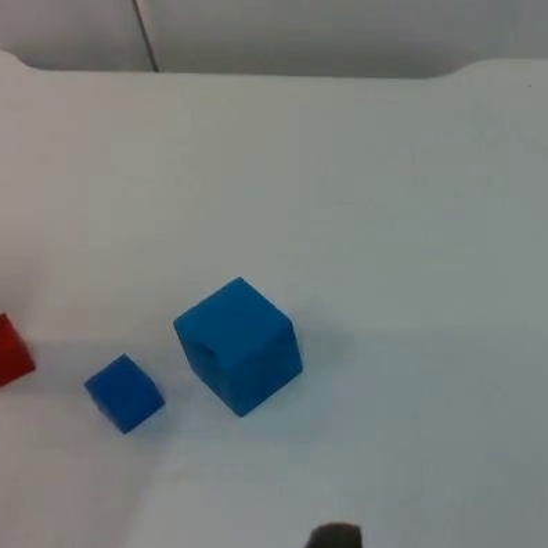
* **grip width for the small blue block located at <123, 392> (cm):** 3.1
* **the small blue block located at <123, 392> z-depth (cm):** 47.6
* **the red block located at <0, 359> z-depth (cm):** 50.2
